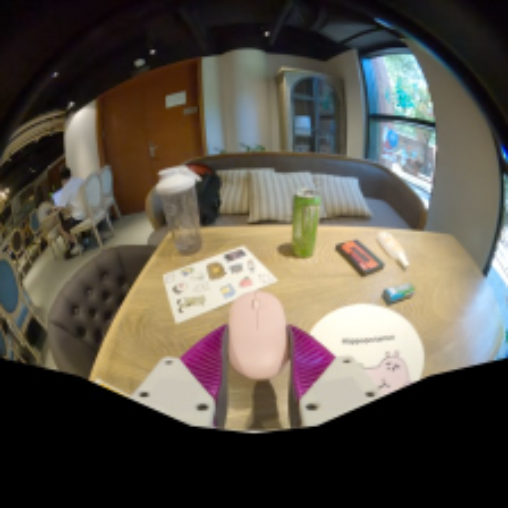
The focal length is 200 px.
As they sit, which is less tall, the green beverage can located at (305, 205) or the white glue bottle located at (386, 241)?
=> The white glue bottle.
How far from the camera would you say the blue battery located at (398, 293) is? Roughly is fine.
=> 32 centimetres.
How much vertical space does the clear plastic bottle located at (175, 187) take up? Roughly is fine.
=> 21 centimetres.
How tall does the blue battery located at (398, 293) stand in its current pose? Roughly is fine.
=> 2 centimetres.
